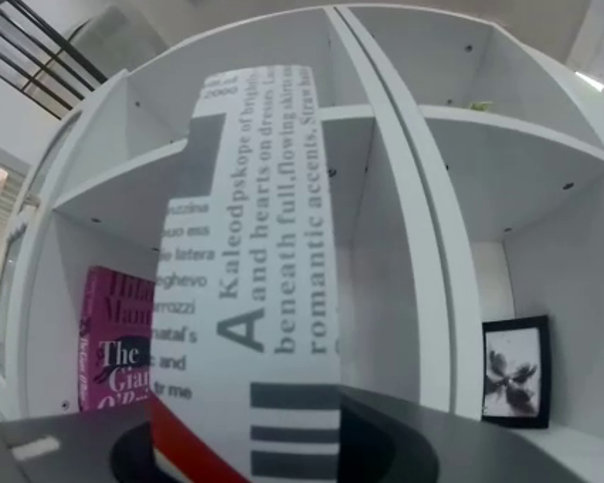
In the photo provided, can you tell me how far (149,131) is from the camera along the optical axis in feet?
1.272

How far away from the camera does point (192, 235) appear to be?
65 millimetres

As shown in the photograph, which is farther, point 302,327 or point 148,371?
point 148,371

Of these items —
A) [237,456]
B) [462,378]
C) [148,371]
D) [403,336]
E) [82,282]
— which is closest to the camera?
[237,456]

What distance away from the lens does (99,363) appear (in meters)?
0.190

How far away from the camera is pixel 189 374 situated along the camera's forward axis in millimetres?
49

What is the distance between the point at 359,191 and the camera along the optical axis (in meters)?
0.218

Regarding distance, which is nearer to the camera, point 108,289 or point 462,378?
point 462,378

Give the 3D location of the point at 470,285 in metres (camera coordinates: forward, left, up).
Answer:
(0.091, -0.082, -0.018)

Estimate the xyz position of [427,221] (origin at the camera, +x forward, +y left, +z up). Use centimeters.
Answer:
(10.6, -6.5, 1.2)

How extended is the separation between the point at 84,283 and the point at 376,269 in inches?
15.01

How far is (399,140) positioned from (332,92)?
34.4cm

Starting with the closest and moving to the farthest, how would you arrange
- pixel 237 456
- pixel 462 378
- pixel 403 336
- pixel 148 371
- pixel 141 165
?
1. pixel 237 456
2. pixel 462 378
3. pixel 403 336
4. pixel 141 165
5. pixel 148 371

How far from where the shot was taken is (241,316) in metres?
0.059

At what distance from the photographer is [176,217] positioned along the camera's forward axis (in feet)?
0.223

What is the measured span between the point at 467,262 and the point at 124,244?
0.437m

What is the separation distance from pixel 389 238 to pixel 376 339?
9.1cm

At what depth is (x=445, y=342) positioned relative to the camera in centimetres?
8.2

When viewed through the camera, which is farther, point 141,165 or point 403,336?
point 141,165

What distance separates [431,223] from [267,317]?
96 mm

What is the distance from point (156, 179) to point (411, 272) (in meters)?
0.224

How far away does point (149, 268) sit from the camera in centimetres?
35.6

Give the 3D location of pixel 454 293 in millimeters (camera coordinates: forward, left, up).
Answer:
(90, -73, -22)
